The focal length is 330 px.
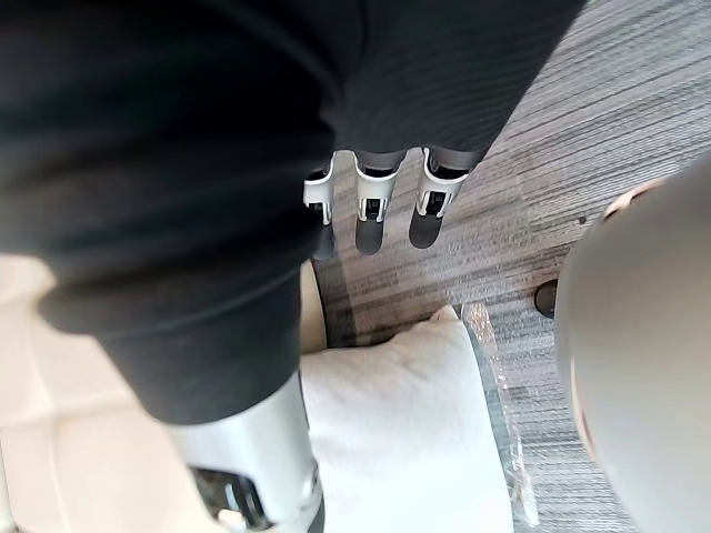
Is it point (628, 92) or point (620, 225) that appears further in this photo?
point (628, 92)

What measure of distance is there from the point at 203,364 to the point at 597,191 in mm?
587

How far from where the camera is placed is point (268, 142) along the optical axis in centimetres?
5.4

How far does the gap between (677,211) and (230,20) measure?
4.77 inches

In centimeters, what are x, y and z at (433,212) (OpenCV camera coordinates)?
(4.0, -3.2, 15.8)

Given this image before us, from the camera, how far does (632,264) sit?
0.334 ft

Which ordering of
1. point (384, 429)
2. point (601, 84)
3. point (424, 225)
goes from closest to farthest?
point (424, 225), point (384, 429), point (601, 84)

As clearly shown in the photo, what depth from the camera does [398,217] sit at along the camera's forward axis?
0.62 m

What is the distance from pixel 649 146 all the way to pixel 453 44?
0.57 meters

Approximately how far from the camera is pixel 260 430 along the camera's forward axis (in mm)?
70

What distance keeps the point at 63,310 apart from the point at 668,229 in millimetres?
145

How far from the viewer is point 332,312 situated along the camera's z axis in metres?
0.69

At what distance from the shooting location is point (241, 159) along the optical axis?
5.1 cm

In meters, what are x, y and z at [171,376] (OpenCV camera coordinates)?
(-0.032, 0.017, 0.060)

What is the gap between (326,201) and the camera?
5.80 inches

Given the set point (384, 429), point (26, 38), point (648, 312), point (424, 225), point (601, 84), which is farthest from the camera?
point (601, 84)

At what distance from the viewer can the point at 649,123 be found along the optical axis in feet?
1.49

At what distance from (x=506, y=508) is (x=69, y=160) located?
2.074 ft

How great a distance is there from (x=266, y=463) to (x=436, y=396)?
417 mm

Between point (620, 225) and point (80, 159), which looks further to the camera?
point (620, 225)

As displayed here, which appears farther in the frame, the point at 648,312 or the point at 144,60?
the point at 648,312

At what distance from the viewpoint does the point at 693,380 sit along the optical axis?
3.27 inches

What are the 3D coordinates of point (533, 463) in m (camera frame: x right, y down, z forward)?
(0.286, 0.281, 0.517)
